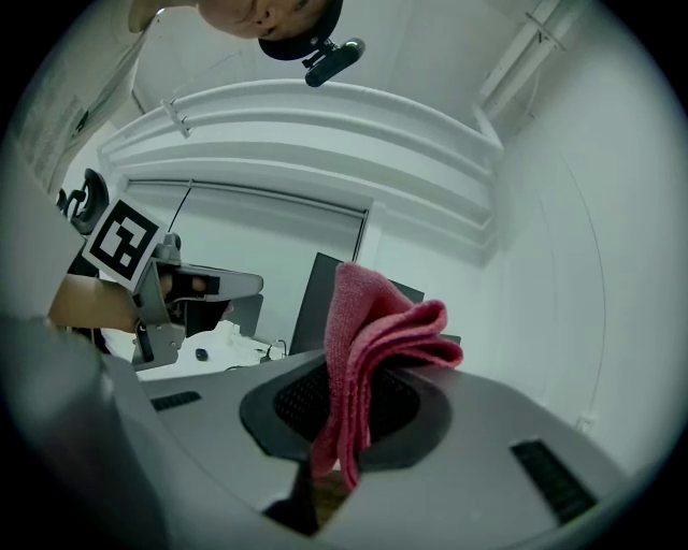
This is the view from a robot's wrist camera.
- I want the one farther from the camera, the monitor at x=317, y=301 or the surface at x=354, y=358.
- The monitor at x=317, y=301, I'd say.
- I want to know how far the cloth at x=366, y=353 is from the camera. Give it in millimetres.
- I'd say 85 millimetres.
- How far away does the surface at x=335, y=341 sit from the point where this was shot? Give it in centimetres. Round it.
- Estimated at 9 centimetres.
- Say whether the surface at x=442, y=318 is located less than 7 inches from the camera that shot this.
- Yes.
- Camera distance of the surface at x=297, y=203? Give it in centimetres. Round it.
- Close to 117 centimetres.
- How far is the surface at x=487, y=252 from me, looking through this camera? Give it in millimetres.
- Depth: 1005 millimetres.
